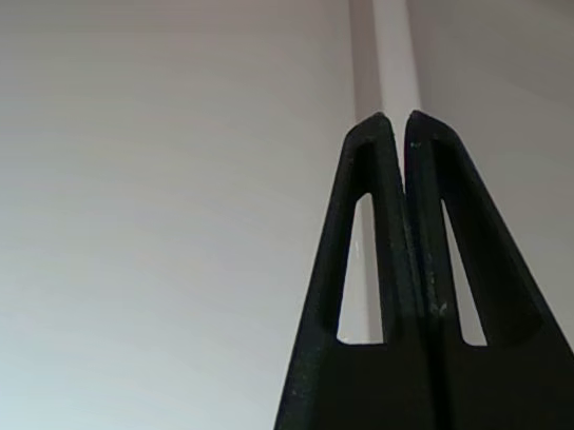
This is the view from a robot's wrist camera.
Q: Depth to point [49, 294], please. A rough figure will do. Don't use digits.
A: thirteen inches
Q: Which is nearer to the camera, would you say: point [139, 286] or point [45, 126]?
A: point [139, 286]
Q: Who is nearer to the camera, point [495, 47] or point [54, 292]?
A: point [54, 292]
Q: Estimate the true distance between point [45, 126] and point [139, 286]. A rough figure will do. Don't use digits.
A: four inches
Q: Could you estimate how far point [44, 248] is from the camera? A rough figure will do. Don't use digits.
A: thirteen inches
Q: What's the camera depth reading for point [18, 163]? A rough figure will do. Don't use digits.
A: fourteen inches
